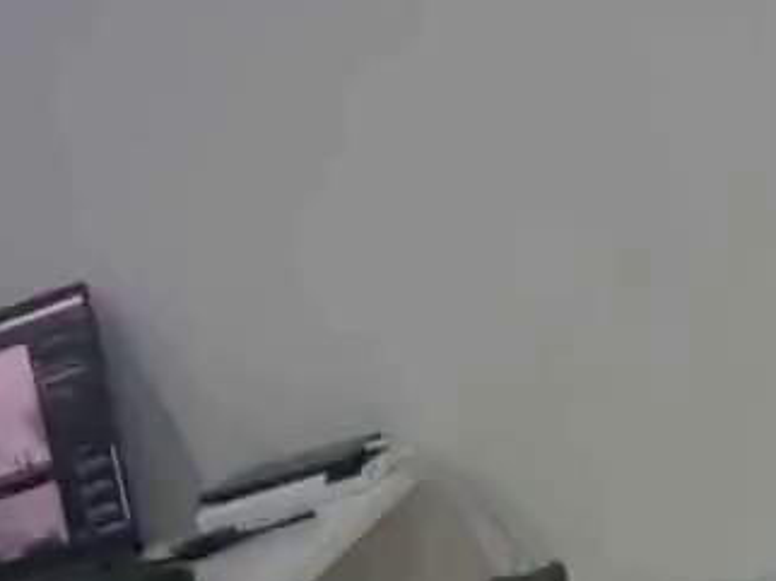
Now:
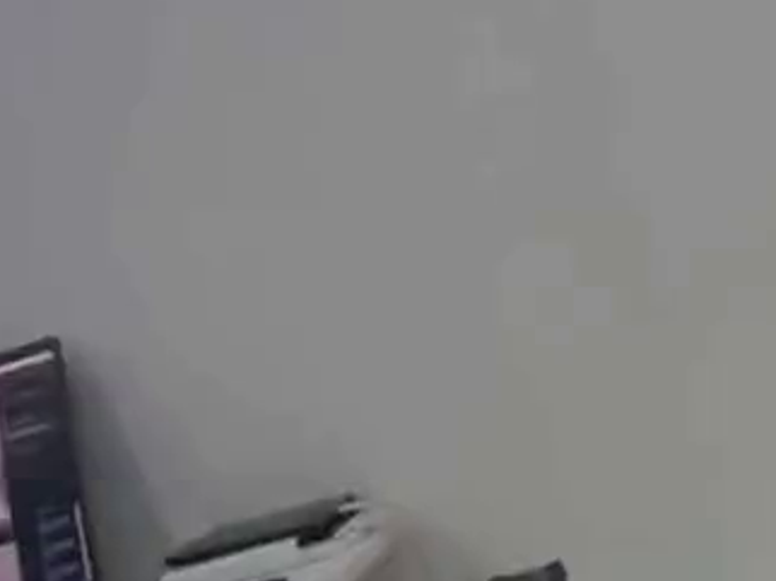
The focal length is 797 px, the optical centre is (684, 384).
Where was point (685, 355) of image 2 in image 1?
[703, 289]
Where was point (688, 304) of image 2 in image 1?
[704, 238]
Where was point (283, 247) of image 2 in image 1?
[301, 188]
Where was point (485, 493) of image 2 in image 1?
[507, 430]
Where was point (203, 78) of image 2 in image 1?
[215, 17]
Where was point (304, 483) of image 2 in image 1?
[330, 423]
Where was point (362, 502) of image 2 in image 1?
[388, 440]
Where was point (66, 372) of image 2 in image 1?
[96, 316]
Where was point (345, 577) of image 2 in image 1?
[372, 512]
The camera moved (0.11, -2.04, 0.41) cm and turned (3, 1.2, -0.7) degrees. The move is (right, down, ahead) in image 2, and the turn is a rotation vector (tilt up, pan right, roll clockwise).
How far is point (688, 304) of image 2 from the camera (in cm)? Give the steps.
Match in image 1: (704, 238)
Lens distortion: small
With the camera's turn undone = (704, 238) rotated by (-3, -1.2, 0.7) degrees = (689, 281)
Shift in y = 281 - 304 = -23 px
Pixels from centre = 281 - 384 = -103 px
Depth = (focal length * move down - pixels from centre * move ahead) / shift = (797 * (-2.04) - (-103) * 0.41) / (-23) = (-1625.88 - (-42.23)) / (-23) = -1583.65 / (-23) = 68.9 cm
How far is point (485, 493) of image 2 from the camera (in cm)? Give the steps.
Match in image 1: (507, 430)
Lens distortion: small
With the camera's turn undone = (507, 430) rotated by (-3, -1.2, 0.7) degrees = (488, 470)
Shift in y = 470 - 493 = -23 px
Pixels from centre = 470 - 384 = 86 px
Depth = (focal length * move down - pixels from centre * move ahead) / shift = (797 * (-2.04) - 86 * 0.41) / (-23) = (-1625.88 - 35.26) / (-23) = -1661.14 / (-23) = 72.2 cm
